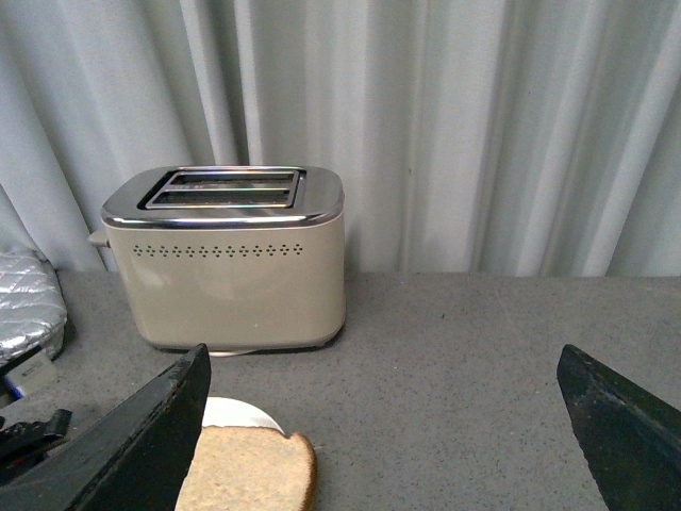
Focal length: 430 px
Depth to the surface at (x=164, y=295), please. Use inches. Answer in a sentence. The surface at (x=164, y=295) lies at roughly 17.6 in from the camera.
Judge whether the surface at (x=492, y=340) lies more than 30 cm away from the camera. Yep
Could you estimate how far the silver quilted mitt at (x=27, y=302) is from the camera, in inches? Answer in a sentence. From the viewpoint of this photo, the silver quilted mitt at (x=27, y=302) is 20.8 in away.
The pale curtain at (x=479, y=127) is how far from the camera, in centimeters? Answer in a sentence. The range from the camera to the pale curtain at (x=479, y=127) is 54.3 cm.
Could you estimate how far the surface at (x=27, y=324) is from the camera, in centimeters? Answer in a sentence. The estimated depth of the surface at (x=27, y=324) from the camera is 48.1 cm.
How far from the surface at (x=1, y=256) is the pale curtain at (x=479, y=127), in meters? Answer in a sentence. In the real scene, the pale curtain at (x=479, y=127) and the surface at (x=1, y=256) are separated by 0.708 m, point to point.
